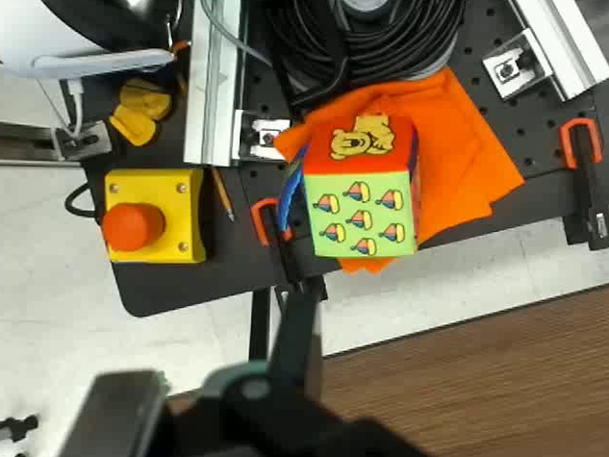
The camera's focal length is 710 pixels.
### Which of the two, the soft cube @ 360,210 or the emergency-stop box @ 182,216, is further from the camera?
emergency-stop box

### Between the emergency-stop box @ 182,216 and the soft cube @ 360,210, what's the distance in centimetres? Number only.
16

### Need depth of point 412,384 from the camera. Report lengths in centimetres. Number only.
63

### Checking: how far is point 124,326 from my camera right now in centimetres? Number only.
148

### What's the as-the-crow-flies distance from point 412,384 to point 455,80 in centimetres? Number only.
27

